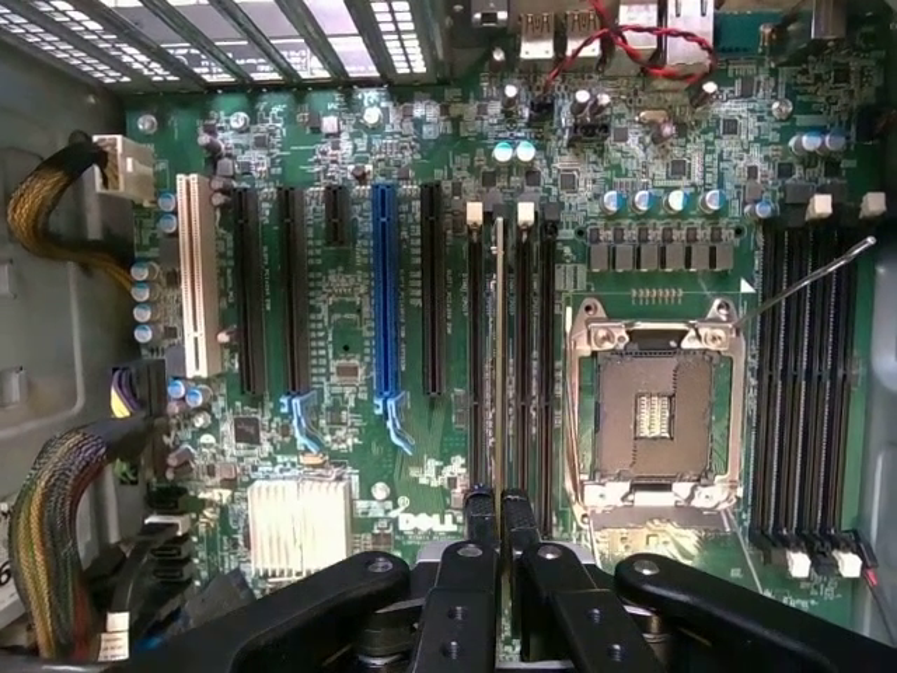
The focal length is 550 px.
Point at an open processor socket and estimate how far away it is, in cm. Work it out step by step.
Location: (655, 408)
Edges: (654, 507), (656, 321)
Size in the image = √((656 − 654)² + (507 − 321)²) = 186 px
Physical size ≈ 8.1 cm
Distance = focal length × physical size ÷ size in the image = 550 × 8.1 ÷ 186 = 24.0 cm
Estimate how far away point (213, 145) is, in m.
0.234
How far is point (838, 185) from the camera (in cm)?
22.5
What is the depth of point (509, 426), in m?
0.243
